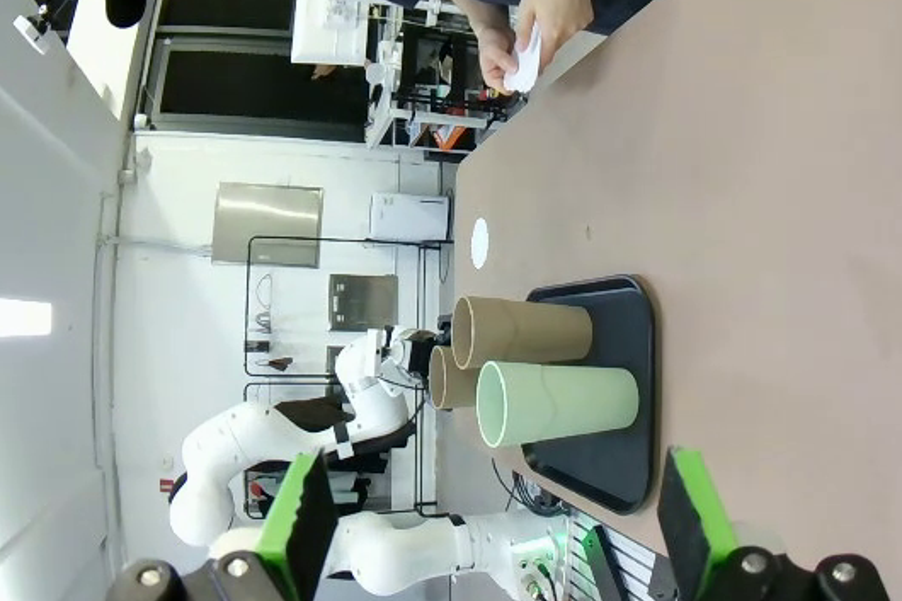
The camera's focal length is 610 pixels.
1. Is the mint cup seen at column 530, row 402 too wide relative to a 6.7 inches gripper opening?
No
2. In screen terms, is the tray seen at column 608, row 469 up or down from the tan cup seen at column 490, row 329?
Down
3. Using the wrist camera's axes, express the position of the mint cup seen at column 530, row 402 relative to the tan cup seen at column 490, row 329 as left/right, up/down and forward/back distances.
Right: 1.3 inches, then down: 2.6 inches, then back: 3.9 inches
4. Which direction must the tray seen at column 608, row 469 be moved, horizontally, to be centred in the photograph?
Left
